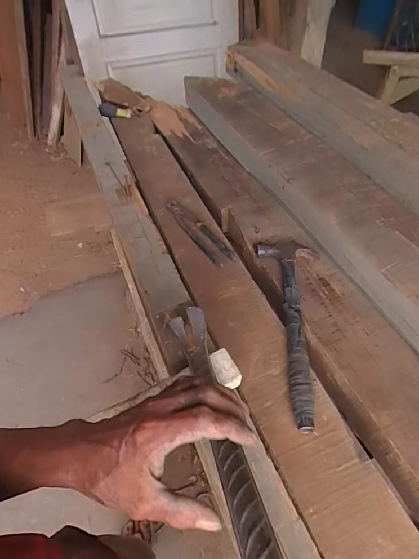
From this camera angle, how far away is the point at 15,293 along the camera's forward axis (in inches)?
62.55

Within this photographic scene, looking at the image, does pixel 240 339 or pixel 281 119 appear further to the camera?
pixel 281 119

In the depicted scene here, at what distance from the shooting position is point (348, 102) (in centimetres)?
76.7

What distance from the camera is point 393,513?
400 millimetres

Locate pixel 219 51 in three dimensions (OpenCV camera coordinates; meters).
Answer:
(0.058, -1.334, 2.048)

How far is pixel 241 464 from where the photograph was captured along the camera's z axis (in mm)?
315

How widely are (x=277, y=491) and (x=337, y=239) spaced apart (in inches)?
16.07

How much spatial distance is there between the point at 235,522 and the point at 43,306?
151.7 centimetres

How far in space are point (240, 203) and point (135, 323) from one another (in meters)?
0.887

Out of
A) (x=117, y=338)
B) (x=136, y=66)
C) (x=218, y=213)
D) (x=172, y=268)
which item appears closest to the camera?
(x=172, y=268)

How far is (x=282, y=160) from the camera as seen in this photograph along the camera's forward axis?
2.450 ft

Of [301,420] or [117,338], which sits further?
[117,338]

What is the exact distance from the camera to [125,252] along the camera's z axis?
2.105ft

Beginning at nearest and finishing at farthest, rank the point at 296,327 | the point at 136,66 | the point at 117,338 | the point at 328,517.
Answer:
the point at 328,517, the point at 296,327, the point at 117,338, the point at 136,66

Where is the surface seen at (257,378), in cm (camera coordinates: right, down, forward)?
(7.0, 14.5, 51.3)

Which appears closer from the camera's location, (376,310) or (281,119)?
(376,310)

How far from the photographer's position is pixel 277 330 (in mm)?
559

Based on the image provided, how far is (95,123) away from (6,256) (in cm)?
110.0

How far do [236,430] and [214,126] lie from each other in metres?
0.830

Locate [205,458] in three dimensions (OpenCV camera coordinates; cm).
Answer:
(-0.5, 22.4, 43.8)

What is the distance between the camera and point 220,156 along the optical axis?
34.42 inches

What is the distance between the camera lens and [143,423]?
0.927 feet

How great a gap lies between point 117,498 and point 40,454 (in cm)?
8.0
